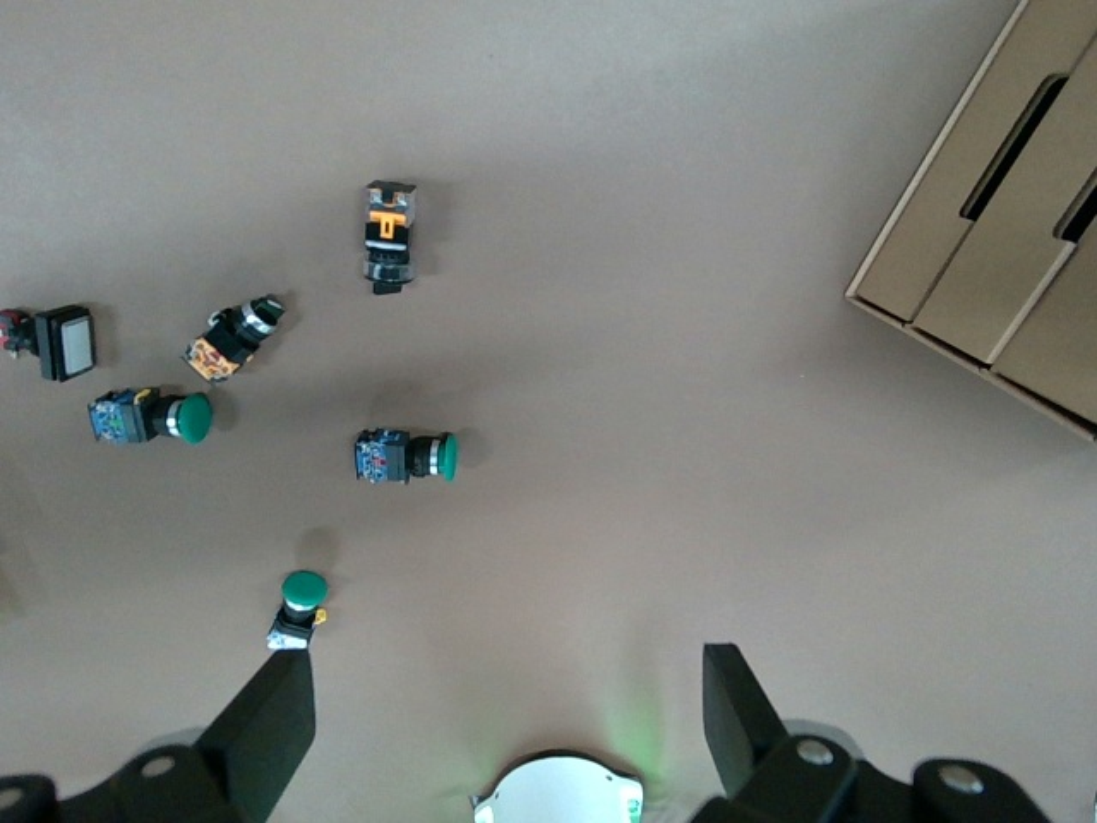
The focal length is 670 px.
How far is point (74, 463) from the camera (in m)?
0.547
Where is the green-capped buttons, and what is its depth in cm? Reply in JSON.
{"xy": [407, 456], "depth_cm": 53.0}
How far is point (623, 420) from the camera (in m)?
0.553
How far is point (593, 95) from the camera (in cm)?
45.0
